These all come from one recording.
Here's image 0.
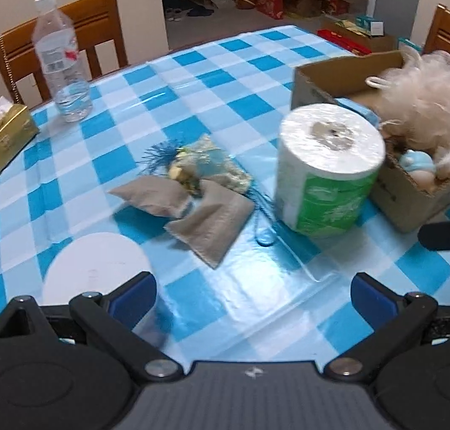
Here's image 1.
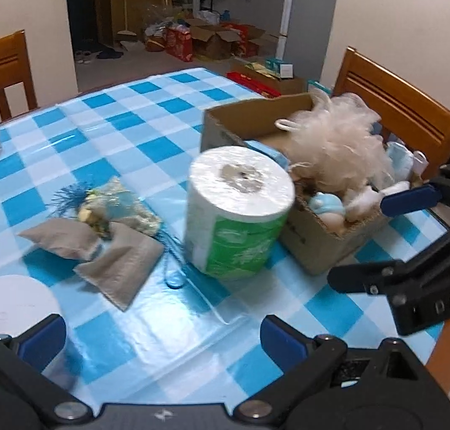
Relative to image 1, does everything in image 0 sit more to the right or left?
right
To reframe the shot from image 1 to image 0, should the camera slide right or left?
left
